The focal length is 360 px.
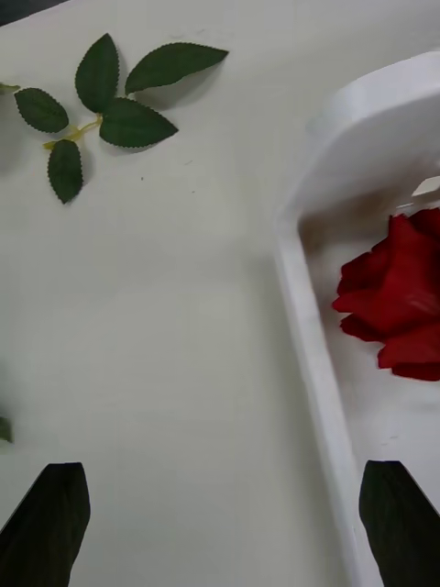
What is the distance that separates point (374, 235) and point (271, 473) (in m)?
0.17

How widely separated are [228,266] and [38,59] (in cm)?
22.3

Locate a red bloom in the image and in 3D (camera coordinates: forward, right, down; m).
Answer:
[393, 303], at (0.157, 0.078, 0.004)

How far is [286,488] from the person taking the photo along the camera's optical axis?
0.23 meters

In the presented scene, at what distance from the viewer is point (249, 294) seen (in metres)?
0.24

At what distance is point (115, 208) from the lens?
0.26m

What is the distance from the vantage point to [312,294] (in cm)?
19.4

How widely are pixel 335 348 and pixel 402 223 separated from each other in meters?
0.09

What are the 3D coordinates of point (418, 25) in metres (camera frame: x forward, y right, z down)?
(0.224, 0.127, -0.169)

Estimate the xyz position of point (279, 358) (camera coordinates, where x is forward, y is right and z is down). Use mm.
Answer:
(235, 41, 41)

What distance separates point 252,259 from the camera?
240 millimetres

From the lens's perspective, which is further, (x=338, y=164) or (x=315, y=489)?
(x=315, y=489)

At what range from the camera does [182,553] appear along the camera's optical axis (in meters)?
0.24

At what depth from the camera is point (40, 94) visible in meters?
0.27

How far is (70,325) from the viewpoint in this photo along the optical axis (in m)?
0.27

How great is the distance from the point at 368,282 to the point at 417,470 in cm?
12.2

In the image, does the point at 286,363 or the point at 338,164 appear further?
the point at 286,363

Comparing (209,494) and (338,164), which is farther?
(209,494)
